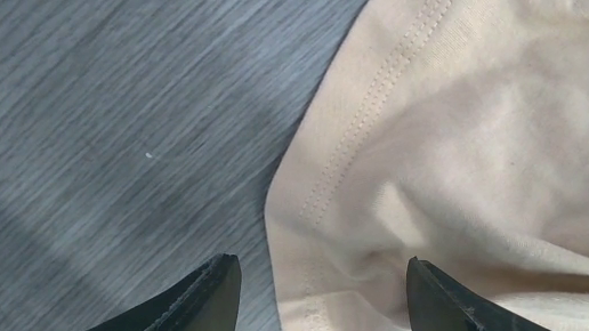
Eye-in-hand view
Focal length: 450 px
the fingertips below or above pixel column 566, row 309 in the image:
Above
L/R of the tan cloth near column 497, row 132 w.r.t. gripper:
Right
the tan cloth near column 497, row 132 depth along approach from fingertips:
46 millimetres
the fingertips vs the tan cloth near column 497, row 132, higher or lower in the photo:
Lower
